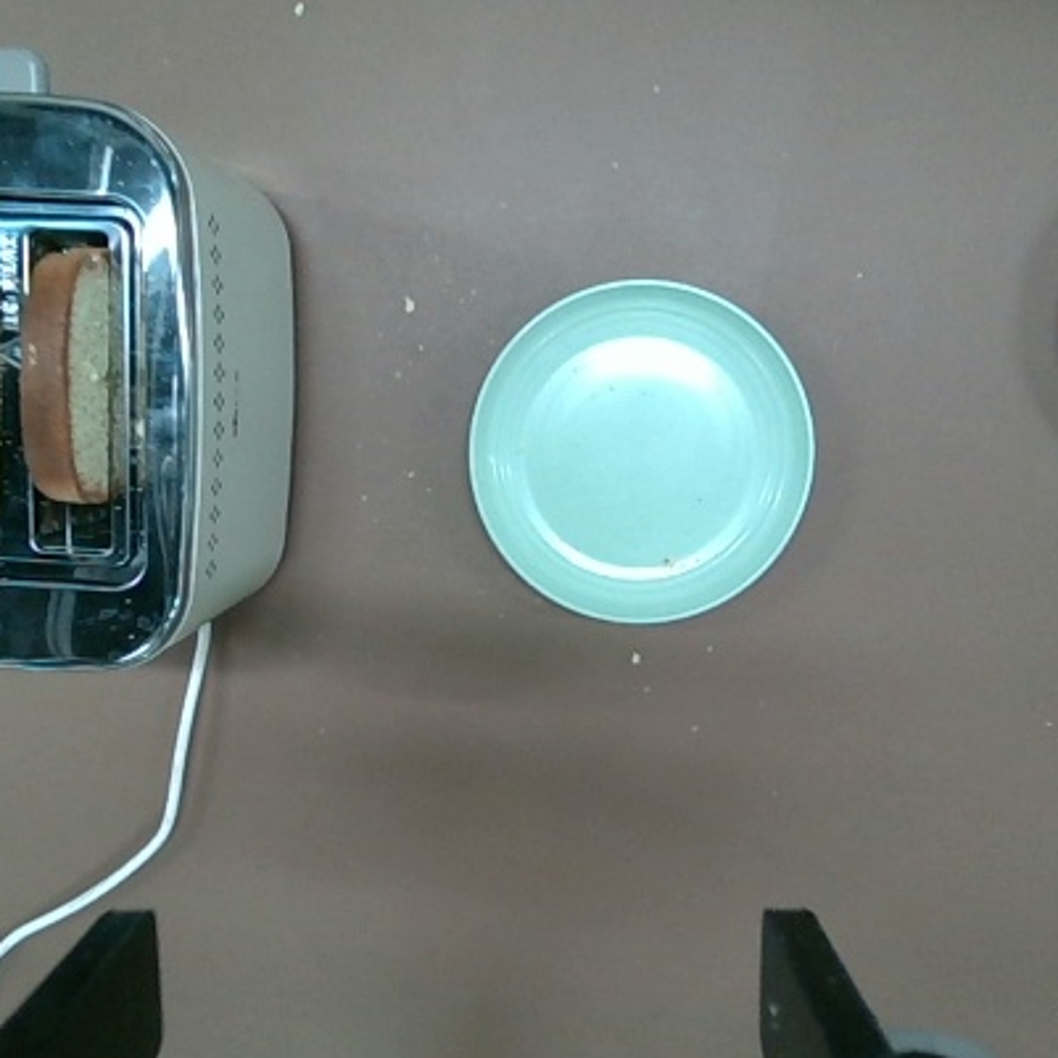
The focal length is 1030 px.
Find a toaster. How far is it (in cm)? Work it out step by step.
Location: (11, 175)
Endpoints: (67, 98), (67, 666)
Size in the image = 666 - 98 = 568 px
True size ≈ 24.3 cm
Distance = focal length × true size / size in the image = 1030 × 24.3 / 568 = 44.1 cm
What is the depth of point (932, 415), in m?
0.60
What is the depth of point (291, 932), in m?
0.67
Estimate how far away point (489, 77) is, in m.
0.58
